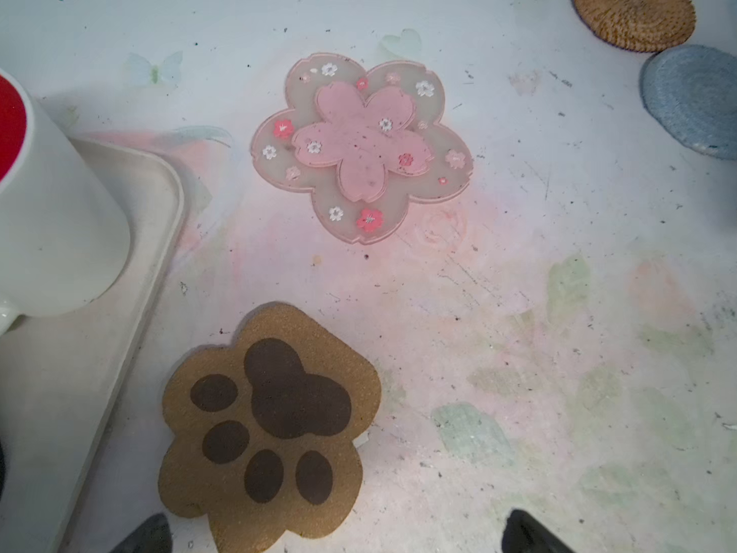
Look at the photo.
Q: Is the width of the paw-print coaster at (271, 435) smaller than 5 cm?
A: no
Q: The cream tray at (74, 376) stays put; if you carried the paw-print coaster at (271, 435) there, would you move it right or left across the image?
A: left
